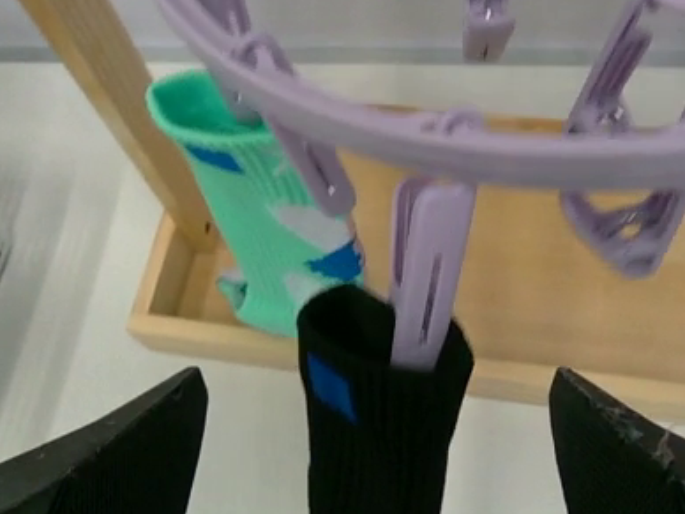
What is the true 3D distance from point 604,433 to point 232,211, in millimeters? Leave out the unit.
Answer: 232
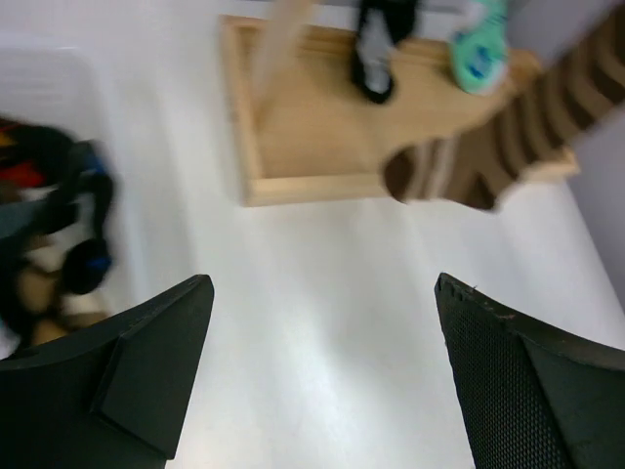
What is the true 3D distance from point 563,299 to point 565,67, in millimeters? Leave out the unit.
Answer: 484
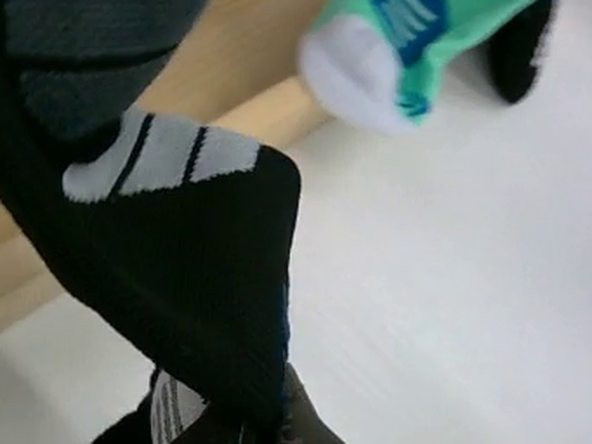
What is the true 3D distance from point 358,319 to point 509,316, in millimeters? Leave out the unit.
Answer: 99
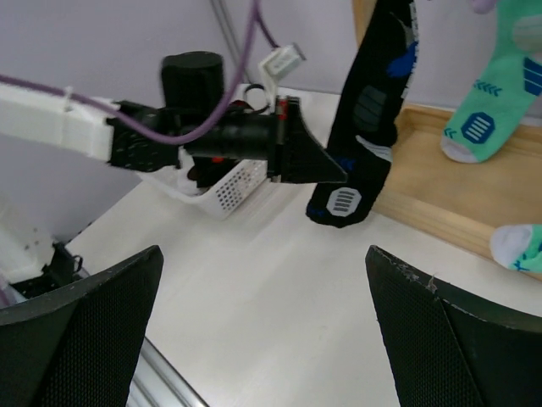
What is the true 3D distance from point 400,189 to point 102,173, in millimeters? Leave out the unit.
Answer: 721
